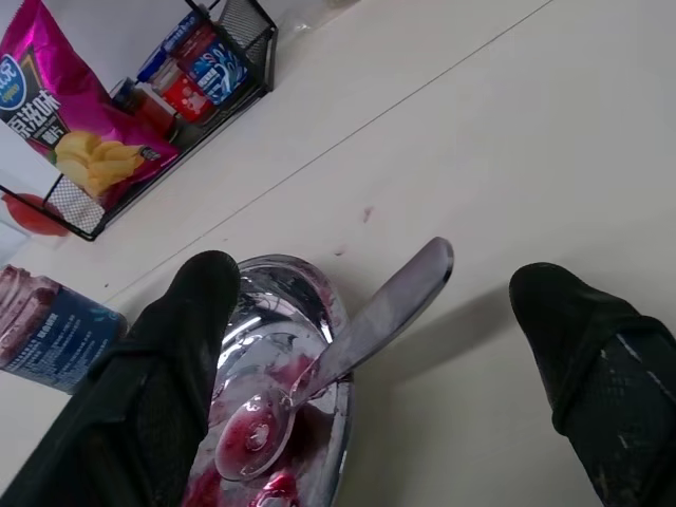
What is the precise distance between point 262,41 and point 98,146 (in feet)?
0.667

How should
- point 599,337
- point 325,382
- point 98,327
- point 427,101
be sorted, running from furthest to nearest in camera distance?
point 98,327, point 427,101, point 325,382, point 599,337

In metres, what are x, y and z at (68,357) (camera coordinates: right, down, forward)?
(-0.160, 0.063, 0.249)

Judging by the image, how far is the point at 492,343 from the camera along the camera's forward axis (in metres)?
0.117

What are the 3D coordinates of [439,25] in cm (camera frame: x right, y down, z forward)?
(6.6, -14.2, 25.7)

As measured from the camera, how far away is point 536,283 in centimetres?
9.2

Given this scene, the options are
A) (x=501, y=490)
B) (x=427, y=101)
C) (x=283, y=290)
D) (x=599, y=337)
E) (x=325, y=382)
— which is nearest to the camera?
(x=599, y=337)

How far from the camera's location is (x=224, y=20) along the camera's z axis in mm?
380

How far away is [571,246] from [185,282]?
106 millimetres

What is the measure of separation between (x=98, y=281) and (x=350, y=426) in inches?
14.66

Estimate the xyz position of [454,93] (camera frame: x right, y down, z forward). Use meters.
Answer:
(0.060, -0.079, 0.205)

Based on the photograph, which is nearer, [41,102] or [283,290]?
[283,290]

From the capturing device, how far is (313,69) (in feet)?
1.173

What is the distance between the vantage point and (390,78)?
257 mm

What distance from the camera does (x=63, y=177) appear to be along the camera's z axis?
19.91 inches

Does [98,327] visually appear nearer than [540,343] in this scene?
No

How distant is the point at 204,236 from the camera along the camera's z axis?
29.9cm

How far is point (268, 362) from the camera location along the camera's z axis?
170mm

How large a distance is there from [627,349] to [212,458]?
15.0 cm

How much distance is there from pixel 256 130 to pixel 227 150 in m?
0.036

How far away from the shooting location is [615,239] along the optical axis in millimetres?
114

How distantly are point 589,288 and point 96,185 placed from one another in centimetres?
50.8

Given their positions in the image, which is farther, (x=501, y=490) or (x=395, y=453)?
(x=395, y=453)
